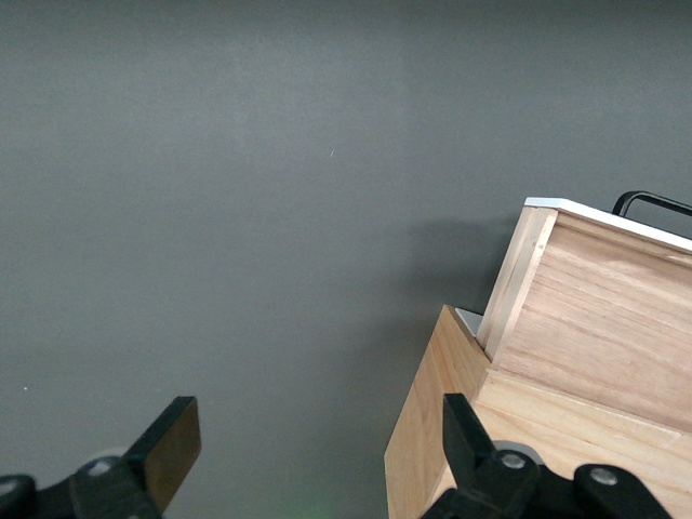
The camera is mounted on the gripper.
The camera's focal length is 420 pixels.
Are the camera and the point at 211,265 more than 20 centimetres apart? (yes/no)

Yes.

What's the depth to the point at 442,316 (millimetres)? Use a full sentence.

The camera sees the point at 442,316 at a depth of 573 millimetres.

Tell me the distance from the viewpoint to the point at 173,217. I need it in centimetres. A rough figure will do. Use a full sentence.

The point at 173,217 appears at a camera distance of 57 centimetres.

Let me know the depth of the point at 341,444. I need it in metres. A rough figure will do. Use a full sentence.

The range from the camera to the point at 341,444 is 0.64 metres.

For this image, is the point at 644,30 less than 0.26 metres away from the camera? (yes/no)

No.

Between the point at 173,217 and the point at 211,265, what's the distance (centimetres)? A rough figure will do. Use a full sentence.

The vector from the point at 173,217 to the point at 211,265 has a length of 8 centimetres.

